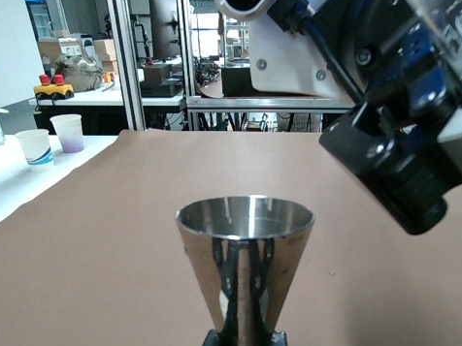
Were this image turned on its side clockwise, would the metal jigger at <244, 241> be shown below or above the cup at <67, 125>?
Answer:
Below
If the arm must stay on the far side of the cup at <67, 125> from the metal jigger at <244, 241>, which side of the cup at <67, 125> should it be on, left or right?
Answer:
Left
